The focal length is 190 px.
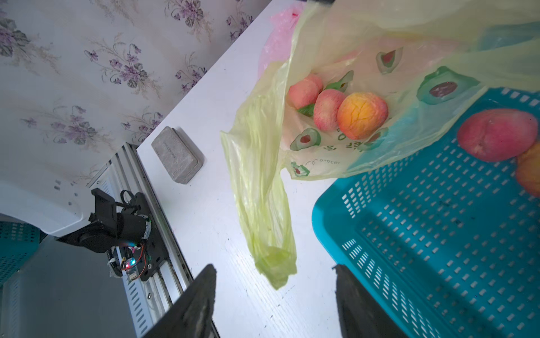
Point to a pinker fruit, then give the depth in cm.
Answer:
(328,112), 29.0 cm

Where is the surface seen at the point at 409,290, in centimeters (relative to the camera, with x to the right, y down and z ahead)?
(17.6, 14.6, 24.2)

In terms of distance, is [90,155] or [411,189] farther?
[90,155]

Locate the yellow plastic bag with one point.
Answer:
[263,164]

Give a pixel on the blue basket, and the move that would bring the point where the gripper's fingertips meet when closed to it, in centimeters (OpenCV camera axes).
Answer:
(438, 234), offset (22.3, 3.2, 15.8)

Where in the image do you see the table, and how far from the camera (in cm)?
(221, 222), 37.9 cm

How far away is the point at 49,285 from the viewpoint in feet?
1.619

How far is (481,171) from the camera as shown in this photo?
0.852 feet

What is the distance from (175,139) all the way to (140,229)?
20.3cm

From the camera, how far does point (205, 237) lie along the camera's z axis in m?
0.381

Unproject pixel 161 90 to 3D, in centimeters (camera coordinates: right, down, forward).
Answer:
(-34.7, -22.5, 59.2)

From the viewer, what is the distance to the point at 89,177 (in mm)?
595

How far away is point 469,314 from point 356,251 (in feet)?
0.462

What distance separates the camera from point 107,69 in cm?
48.7

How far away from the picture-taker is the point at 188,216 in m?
0.414

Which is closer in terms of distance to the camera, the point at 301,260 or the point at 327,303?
the point at 327,303

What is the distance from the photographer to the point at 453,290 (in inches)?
9.02

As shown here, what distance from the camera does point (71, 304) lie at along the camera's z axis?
0.444 metres

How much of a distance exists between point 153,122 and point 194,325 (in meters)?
0.691

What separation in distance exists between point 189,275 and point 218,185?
0.574ft

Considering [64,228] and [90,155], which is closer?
[64,228]
